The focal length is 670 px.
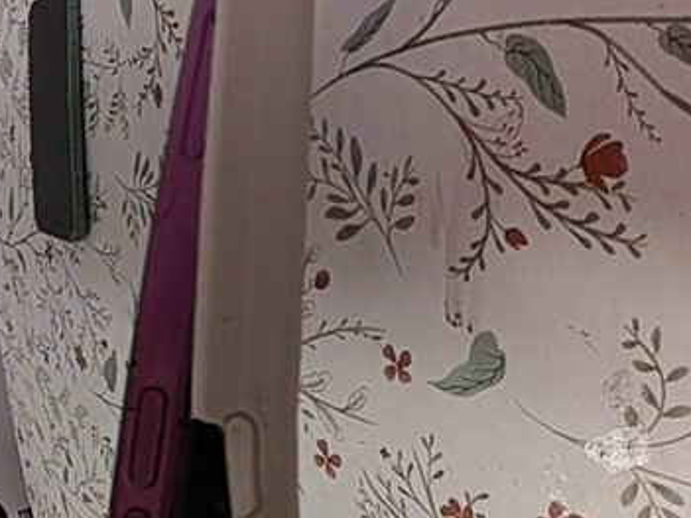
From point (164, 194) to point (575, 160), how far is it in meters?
0.103

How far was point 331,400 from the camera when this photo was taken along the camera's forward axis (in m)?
0.223

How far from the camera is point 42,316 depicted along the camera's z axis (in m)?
0.456

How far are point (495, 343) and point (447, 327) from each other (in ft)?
0.052

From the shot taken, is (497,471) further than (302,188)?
Yes

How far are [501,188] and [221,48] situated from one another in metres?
0.103

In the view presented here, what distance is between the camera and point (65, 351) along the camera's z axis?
1.393 feet

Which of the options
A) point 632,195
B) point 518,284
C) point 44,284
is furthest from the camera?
point 44,284

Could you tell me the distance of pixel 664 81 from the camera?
0.416ft

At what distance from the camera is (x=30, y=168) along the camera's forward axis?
42.5 centimetres

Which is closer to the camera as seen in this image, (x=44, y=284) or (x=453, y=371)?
(x=453, y=371)

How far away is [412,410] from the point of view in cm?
19.6

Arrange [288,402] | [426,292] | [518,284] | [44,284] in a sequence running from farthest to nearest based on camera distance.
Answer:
[44,284], [426,292], [518,284], [288,402]

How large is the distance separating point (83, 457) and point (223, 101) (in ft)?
1.424

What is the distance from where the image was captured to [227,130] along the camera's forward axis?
0.238ft

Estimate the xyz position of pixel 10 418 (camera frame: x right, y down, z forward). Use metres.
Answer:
(-0.358, 0.176, 0.649)

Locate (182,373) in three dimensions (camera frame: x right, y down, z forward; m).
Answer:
(-0.018, 0.013, 0.071)

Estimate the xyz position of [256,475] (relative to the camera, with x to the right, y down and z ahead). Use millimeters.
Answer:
(-9, 24, 71)

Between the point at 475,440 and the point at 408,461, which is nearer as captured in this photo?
the point at 475,440

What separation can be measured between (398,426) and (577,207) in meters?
0.090

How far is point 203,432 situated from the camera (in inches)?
2.83

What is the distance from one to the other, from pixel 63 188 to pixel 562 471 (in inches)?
11.91

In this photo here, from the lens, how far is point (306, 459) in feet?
0.787
